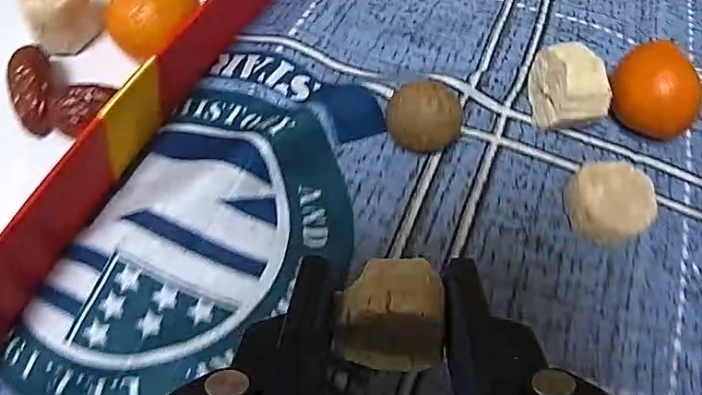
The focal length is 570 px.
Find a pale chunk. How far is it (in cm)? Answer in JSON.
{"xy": [566, 84], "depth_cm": 17.3}
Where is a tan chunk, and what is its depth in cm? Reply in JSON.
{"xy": [391, 313], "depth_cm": 10.7}
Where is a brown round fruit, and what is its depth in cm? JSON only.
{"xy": [423, 116], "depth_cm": 16.4}
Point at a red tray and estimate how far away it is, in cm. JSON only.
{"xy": [225, 22], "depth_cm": 19.0}
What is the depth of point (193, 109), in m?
0.181
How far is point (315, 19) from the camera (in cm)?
21.1
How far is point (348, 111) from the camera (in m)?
0.179
